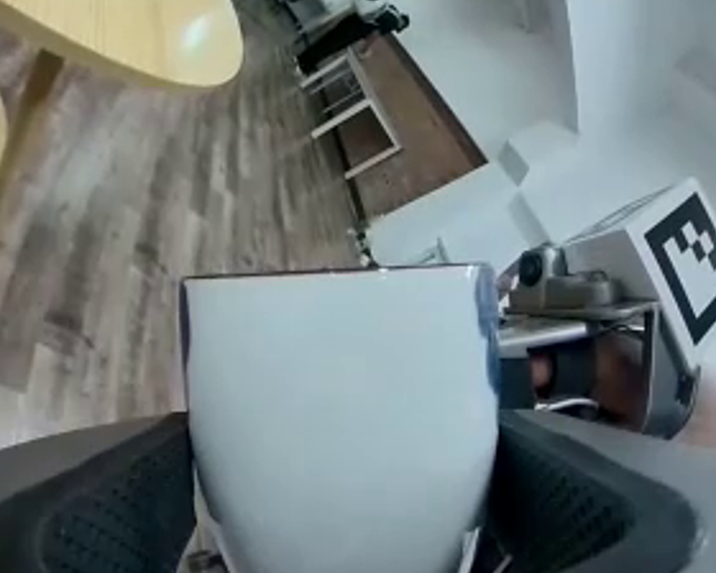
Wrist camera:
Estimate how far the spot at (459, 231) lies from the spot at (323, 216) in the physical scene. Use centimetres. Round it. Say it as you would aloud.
one hundred sixteen centimetres

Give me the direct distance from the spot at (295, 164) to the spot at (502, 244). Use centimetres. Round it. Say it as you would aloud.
one hundred eighty centimetres

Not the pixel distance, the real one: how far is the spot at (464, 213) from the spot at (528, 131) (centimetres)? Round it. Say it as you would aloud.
ninety-seven centimetres

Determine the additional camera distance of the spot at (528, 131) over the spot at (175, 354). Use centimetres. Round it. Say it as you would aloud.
two hundred two centimetres

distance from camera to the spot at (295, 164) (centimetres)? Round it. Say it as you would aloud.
two hundred ninety-six centimetres

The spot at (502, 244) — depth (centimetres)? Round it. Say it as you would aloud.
three hundred centimetres

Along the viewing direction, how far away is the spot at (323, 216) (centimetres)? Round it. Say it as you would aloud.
three hundred twelve centimetres

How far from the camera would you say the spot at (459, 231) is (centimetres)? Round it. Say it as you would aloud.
three hundred twenty-one centimetres

